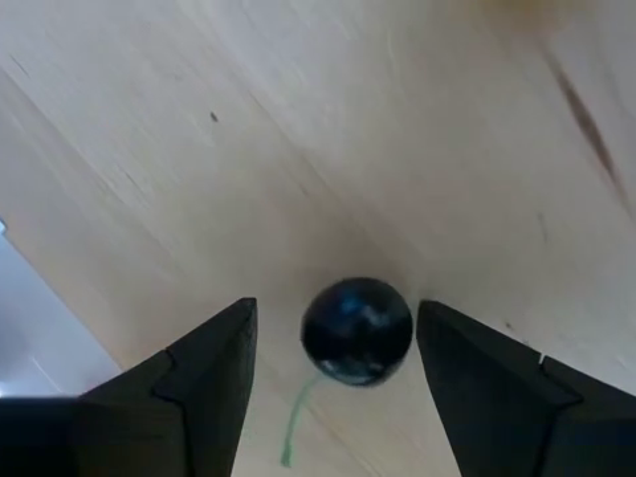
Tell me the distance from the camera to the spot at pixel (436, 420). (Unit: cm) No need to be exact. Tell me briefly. Depth: 11 centimetres.
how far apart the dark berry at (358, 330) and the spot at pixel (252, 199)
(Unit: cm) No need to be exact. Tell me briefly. Best guess: 4 centimetres.
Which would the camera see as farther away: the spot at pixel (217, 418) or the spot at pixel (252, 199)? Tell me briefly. It's the spot at pixel (252, 199).
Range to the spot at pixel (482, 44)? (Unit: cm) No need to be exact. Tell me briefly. About 8 centimetres from the camera.
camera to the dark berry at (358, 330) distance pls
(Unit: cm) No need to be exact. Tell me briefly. That's 9 centimetres.
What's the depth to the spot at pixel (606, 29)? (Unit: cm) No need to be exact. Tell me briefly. 8 centimetres from the camera.
